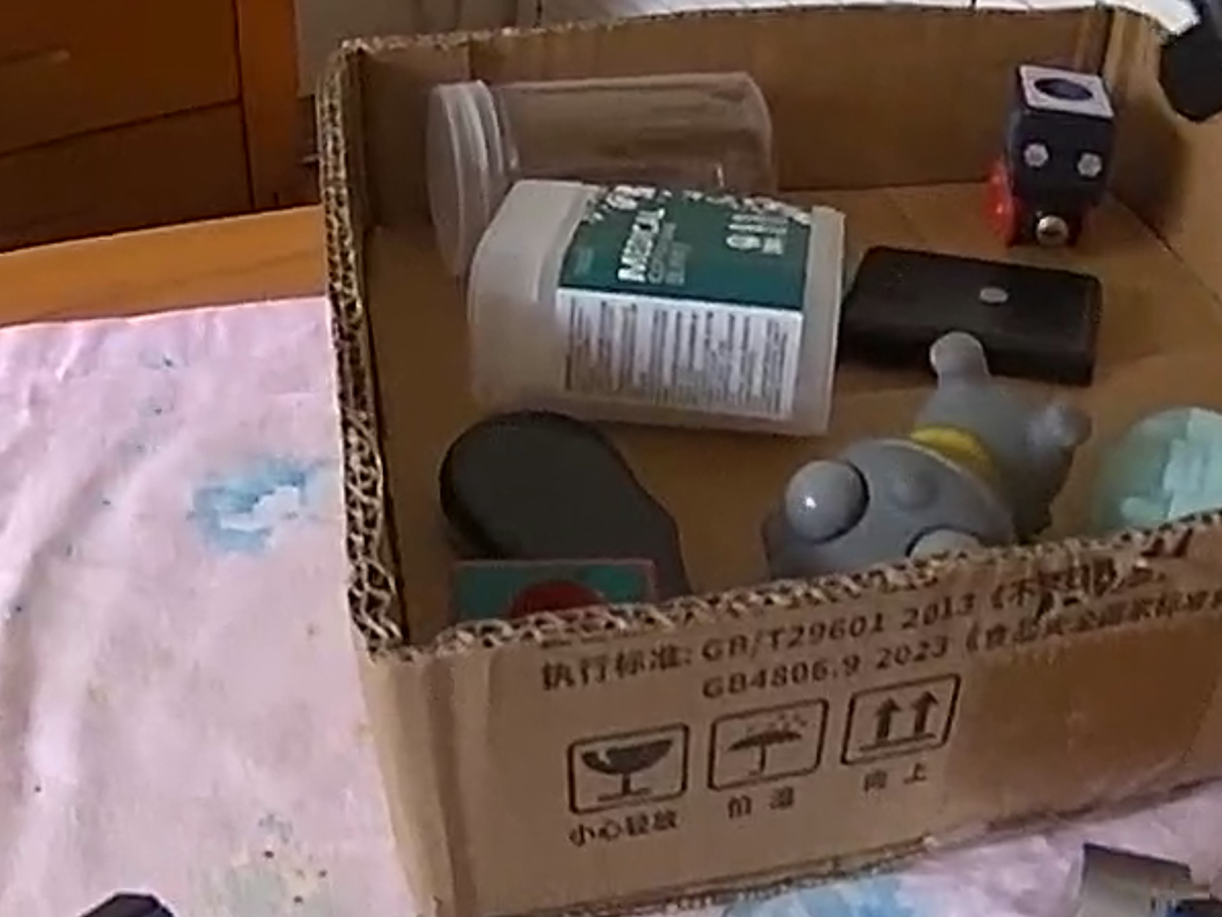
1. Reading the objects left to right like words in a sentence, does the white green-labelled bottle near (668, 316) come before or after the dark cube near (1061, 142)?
before
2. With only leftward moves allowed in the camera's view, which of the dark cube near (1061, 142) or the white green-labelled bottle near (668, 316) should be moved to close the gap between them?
the dark cube
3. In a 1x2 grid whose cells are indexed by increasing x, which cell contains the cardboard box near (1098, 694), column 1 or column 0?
column 1
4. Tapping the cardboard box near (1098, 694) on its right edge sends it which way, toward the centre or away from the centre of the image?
toward the centre
